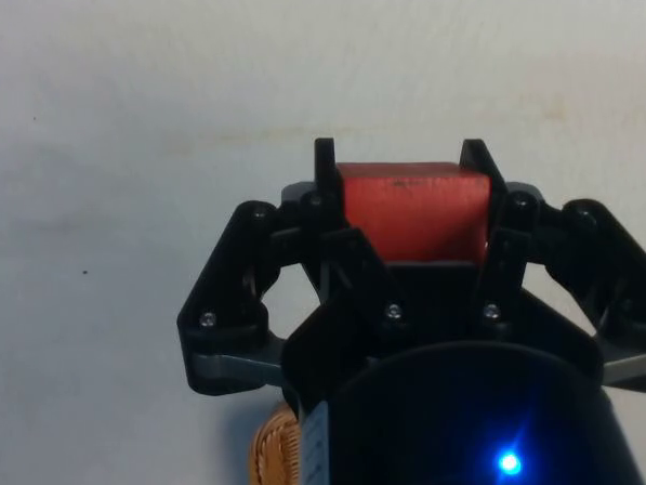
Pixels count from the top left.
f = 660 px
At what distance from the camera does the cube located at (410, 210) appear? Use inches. around 7.5 in
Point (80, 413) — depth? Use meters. around 0.527 m
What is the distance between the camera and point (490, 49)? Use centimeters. around 46.6 cm
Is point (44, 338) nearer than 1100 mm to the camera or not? yes
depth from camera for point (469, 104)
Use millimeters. around 479 mm
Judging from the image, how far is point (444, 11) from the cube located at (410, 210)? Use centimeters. around 30.1 cm
